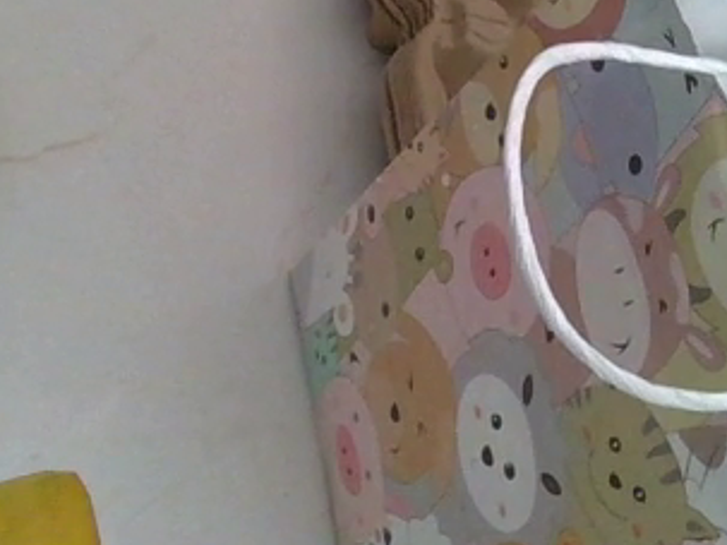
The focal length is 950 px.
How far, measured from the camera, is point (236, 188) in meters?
0.473

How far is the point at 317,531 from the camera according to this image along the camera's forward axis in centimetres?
42.7

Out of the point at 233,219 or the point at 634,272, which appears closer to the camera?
the point at 634,272

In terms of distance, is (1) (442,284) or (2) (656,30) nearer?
(2) (656,30)

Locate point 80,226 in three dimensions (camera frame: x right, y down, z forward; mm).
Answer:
(-125, -21, 427)

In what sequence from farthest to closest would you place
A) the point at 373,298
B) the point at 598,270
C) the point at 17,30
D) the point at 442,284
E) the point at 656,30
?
the point at 17,30 → the point at 373,298 → the point at 442,284 → the point at 598,270 → the point at 656,30

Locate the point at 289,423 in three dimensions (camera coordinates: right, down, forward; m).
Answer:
(-0.033, 0.067, 0.439)

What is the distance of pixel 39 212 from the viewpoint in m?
0.420

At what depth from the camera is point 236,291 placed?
452 mm

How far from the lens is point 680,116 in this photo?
24.6 cm

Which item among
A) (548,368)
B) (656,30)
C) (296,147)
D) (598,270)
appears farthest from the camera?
(296,147)

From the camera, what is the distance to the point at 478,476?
1.072ft

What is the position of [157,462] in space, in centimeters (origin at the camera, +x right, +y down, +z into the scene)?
(-8.4, 7.7, 40.5)

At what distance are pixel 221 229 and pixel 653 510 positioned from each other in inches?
10.32

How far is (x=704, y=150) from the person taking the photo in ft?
0.785

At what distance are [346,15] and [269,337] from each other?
21.6 cm

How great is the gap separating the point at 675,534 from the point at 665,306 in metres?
0.060

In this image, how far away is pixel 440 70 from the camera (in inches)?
19.70

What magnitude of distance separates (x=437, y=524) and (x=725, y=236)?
16.4 cm

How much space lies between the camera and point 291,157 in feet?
1.631

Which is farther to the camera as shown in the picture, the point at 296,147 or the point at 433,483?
the point at 296,147

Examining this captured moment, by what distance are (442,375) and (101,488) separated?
5.78 inches

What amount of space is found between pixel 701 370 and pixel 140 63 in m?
0.333
